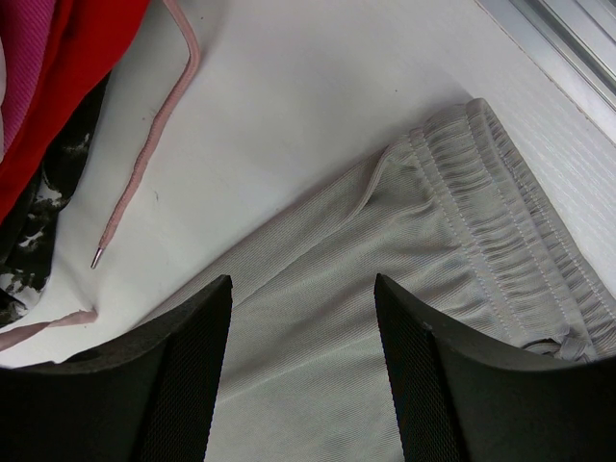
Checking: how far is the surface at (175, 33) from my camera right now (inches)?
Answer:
It's 7.6 in away.
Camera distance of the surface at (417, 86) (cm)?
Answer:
It's roughly 17.8 cm from the lens.
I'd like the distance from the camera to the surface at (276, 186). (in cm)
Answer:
20.2 cm from the camera.
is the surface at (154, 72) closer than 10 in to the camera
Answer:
Yes.
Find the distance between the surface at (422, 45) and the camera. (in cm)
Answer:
Its depth is about 17.3 cm.
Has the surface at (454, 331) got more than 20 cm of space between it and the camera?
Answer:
No.
